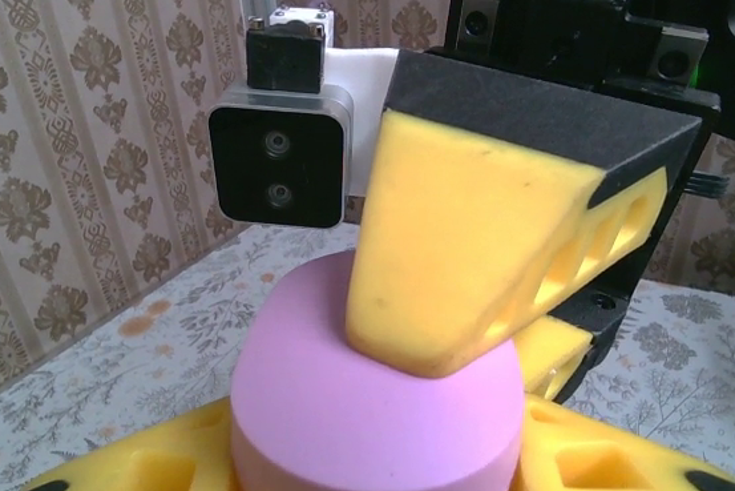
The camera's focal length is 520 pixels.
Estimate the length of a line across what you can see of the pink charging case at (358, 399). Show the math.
Real span ≈ 3.6 cm
Edges: (231, 399), (523, 399)
Apparent span = 523 - 231 = 292 px
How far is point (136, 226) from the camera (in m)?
0.70
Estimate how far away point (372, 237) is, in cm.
7.2
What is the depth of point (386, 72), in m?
0.16
